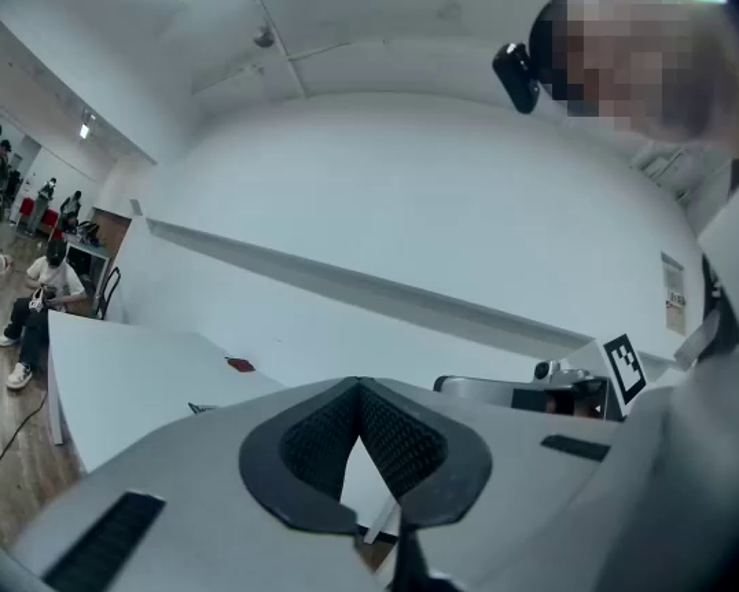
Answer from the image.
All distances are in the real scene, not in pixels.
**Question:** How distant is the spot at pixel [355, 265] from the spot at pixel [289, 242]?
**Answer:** 0.375 m

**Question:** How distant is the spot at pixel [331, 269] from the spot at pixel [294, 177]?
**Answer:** 0.621 m

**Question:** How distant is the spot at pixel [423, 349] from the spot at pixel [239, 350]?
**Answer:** 1.033 m

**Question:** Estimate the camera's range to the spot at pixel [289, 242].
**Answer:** 0.973 m

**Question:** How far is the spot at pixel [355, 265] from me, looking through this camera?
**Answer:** 0.896 m

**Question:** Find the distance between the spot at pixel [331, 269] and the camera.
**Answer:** 1.014 m

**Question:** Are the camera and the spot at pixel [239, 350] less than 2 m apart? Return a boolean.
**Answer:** true

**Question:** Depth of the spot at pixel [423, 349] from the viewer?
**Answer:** 0.930 m

